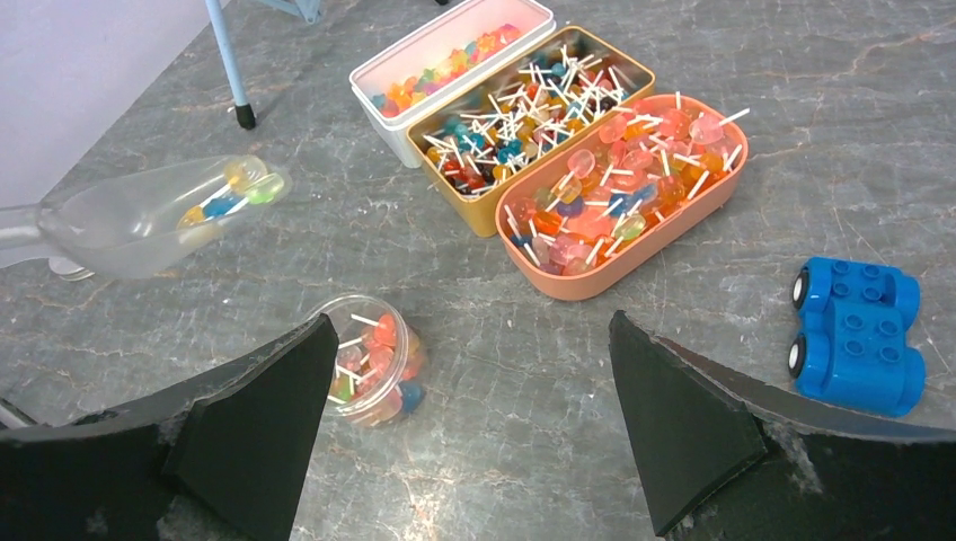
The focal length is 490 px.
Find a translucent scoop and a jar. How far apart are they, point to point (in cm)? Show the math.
Translucent scoop: pixel (124, 224), depth ≈ 25.0 cm
Jar: pixel (377, 393), depth ≈ 30.7 cm
Offset across the image ≈ 15.6 cm
Depth offset = 30.7 - 25.0 = 5.7 cm
Total distance = √(offset across the image² + depth offset²) = √(15.6² + 5.7²) = 16.6 cm
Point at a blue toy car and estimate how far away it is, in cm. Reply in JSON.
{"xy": [858, 369], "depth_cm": 26.5}
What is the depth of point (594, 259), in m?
0.341
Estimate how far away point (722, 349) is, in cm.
32.2
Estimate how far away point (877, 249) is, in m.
0.330
